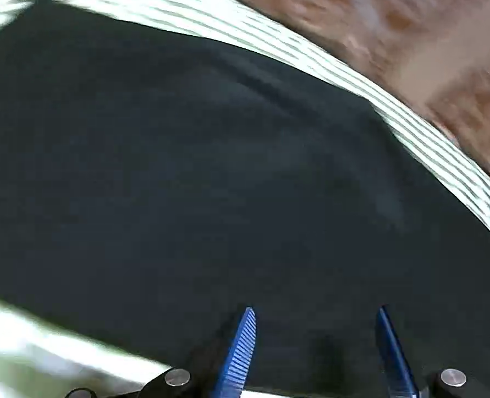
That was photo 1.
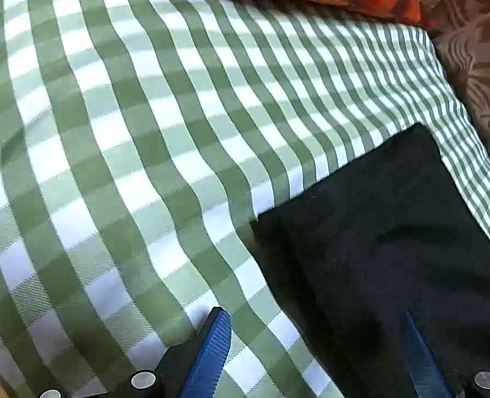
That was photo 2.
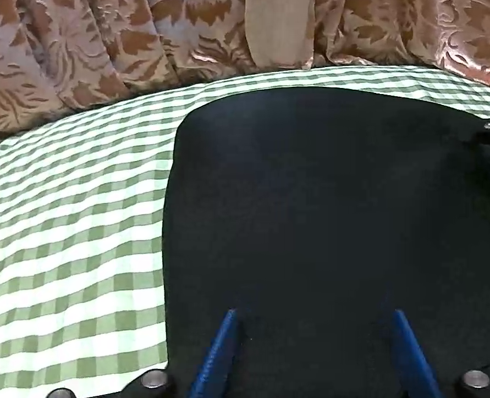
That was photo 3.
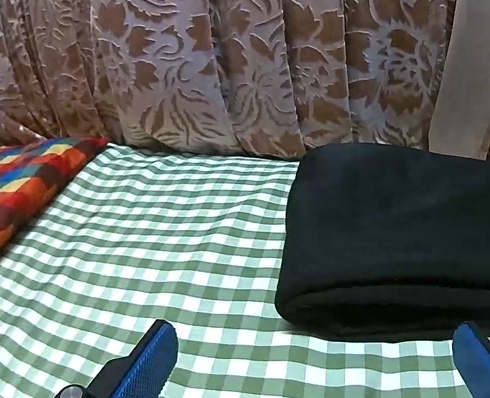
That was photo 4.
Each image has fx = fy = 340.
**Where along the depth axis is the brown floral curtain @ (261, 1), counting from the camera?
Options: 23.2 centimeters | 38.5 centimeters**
38.5 centimeters

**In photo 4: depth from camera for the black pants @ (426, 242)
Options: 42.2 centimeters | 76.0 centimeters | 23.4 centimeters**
23.4 centimeters

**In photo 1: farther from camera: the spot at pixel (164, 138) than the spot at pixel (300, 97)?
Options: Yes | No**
No

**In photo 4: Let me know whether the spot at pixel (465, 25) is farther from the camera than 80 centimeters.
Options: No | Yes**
No

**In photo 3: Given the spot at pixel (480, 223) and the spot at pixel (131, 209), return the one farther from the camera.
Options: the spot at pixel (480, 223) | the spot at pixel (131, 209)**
the spot at pixel (131, 209)

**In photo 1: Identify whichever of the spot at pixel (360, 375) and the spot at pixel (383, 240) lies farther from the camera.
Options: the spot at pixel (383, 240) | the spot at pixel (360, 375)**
the spot at pixel (383, 240)

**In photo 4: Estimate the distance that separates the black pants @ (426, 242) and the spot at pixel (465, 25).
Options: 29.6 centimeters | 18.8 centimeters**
29.6 centimeters

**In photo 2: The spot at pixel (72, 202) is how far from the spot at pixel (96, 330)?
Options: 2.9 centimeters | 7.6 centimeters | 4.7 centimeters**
4.7 centimeters

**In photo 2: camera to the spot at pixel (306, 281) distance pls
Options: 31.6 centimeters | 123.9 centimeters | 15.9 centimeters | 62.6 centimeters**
15.9 centimeters

